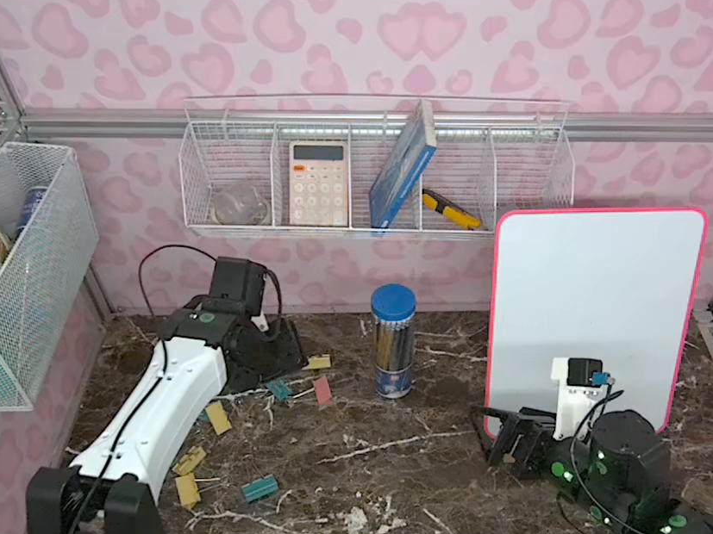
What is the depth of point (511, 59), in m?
0.921
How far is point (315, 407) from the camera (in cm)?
108.9
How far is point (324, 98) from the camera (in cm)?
96.3
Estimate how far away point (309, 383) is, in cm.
111.9
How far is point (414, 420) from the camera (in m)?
1.069
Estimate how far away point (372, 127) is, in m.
0.953
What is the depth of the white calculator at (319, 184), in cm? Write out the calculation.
Edges: (319, 139), (319, 228)
Real size ~ 13.1 cm
Apparent size = 228 - 139 = 89 px
Focal length ~ 650 px
Distance from the camera = focal length * real size / apparent size = 650 * 13.1 / 89 = 95.7 cm
